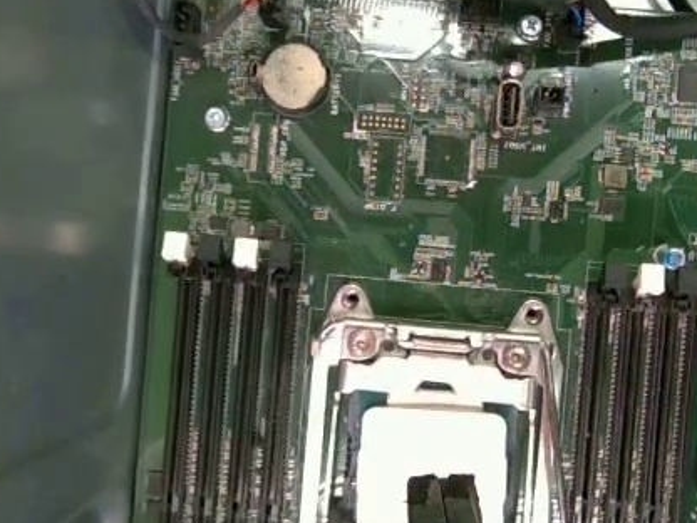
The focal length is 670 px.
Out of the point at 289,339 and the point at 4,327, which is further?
the point at 289,339

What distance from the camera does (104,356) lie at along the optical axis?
193mm

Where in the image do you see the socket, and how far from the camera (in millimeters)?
(438,347), 199 millimeters

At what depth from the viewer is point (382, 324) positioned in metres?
0.20

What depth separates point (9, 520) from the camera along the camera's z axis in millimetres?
156

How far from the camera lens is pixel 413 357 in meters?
0.20

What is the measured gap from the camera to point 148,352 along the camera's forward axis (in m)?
0.21

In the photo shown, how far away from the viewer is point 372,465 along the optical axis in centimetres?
19.9

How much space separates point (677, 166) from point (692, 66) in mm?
31

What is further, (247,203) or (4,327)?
(247,203)

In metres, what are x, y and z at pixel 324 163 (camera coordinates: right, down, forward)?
(-0.007, -0.030, 0.206)

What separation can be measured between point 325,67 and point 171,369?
0.10 m

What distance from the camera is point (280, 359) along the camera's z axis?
206mm

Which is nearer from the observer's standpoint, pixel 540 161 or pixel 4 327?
pixel 4 327

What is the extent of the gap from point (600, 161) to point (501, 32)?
50 mm

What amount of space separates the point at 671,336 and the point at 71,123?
17.4 centimetres

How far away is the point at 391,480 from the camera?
19.6 cm

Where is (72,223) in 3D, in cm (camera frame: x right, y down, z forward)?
(-6.8, -0.9, 16.9)
